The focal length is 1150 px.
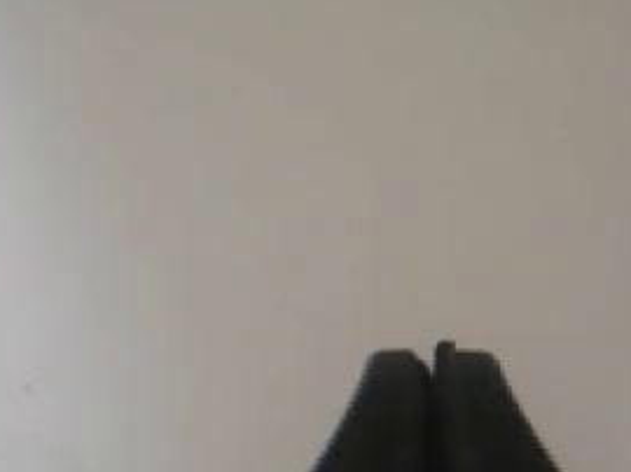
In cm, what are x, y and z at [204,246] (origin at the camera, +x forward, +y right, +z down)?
(32.1, -3.0, 0.3)

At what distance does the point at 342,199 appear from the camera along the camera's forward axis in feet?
1.07

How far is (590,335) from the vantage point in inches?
11.11

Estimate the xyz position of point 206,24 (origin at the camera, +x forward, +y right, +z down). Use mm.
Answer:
(393, -37, -72)

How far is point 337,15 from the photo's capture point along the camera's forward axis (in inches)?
15.27

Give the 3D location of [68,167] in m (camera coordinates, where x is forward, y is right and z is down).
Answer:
(0.352, -0.073, -0.021)

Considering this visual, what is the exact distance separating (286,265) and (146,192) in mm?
53

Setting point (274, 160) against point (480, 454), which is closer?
point (480, 454)

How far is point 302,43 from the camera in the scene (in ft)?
1.24

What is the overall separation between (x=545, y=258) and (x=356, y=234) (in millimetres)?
52

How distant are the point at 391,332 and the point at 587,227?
0.204 feet

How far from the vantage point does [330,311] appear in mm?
299

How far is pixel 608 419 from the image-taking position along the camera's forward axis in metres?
0.27

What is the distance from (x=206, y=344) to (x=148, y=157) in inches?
3.00

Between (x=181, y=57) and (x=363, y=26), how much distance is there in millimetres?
61

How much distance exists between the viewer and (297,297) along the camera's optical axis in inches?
11.95

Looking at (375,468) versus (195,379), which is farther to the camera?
(195,379)

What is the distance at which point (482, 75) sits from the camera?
35.6 centimetres

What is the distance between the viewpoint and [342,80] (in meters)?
0.36

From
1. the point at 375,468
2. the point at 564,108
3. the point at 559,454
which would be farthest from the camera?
the point at 564,108

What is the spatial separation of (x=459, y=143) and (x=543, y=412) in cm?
9.6

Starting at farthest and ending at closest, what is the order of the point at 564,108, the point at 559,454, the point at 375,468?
the point at 564,108 > the point at 559,454 > the point at 375,468

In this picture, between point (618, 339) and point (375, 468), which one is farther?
point (618, 339)
